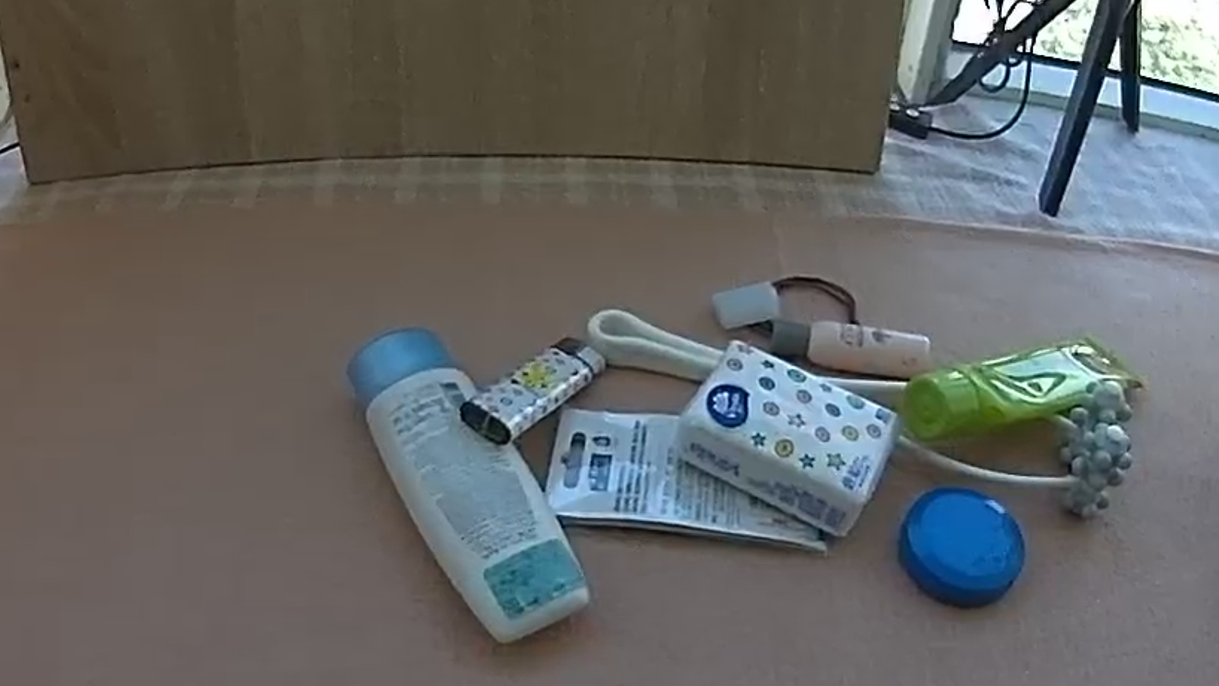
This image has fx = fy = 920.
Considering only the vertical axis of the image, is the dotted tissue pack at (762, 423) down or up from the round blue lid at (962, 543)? Up.
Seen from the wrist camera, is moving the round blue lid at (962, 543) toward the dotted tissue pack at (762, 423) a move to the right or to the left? Left.
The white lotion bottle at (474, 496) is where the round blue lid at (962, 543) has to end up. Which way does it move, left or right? Left.
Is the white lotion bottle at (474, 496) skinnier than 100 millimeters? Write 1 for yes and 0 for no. 1
